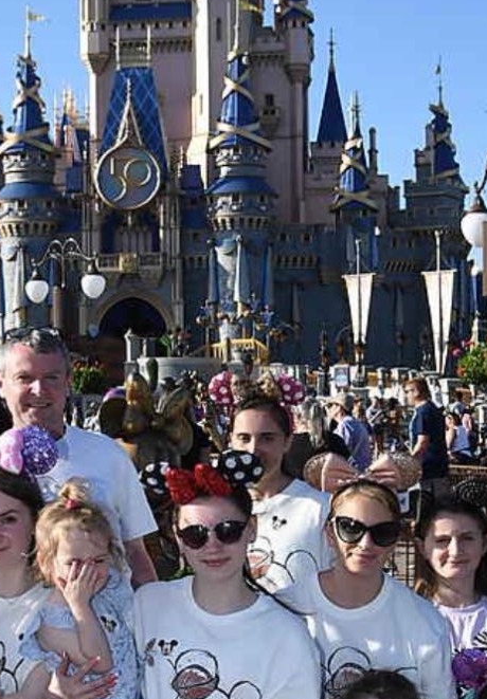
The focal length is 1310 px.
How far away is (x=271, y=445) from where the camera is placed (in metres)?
4.43

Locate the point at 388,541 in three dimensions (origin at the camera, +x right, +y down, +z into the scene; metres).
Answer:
(0.40, 0.53, 3.59)

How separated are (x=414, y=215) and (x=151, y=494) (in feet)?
232

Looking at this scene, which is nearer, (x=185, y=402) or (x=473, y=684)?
(x=473, y=684)

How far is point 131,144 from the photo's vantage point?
226ft

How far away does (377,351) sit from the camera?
68.6 metres

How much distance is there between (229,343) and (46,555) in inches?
1760

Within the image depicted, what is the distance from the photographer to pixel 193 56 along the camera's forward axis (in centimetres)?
7438

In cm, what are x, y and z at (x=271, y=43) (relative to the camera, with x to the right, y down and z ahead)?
(149, -1682, 7492)

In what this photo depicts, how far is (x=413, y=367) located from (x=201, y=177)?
1480 centimetres

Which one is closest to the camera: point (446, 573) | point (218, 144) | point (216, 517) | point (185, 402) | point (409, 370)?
point (216, 517)

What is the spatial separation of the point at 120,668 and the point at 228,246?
62299mm

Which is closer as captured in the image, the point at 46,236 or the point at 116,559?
the point at 116,559

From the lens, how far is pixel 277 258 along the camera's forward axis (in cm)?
6906

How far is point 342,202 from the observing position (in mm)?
69504

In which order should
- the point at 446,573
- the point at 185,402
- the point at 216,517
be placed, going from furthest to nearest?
the point at 185,402 → the point at 446,573 → the point at 216,517

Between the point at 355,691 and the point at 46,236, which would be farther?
the point at 46,236

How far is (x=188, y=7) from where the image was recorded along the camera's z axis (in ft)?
245

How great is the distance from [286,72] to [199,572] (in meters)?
73.6

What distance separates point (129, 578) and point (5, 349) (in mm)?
1178

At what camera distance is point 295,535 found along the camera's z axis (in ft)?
14.4

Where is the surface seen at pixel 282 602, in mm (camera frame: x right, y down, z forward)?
(109, 710, 3653)

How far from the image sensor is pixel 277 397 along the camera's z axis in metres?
5.39
